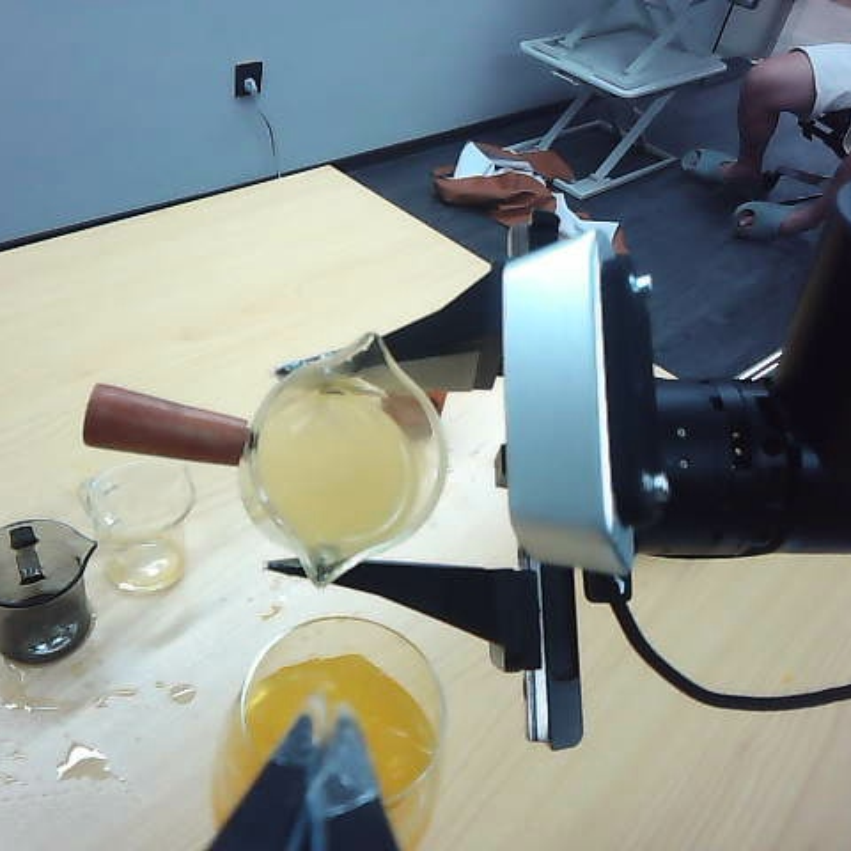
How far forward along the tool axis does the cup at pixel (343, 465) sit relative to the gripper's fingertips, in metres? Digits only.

0.141

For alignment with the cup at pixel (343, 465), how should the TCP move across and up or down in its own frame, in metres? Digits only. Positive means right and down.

-0.009, 0.048

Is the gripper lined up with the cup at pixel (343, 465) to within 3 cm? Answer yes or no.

No.

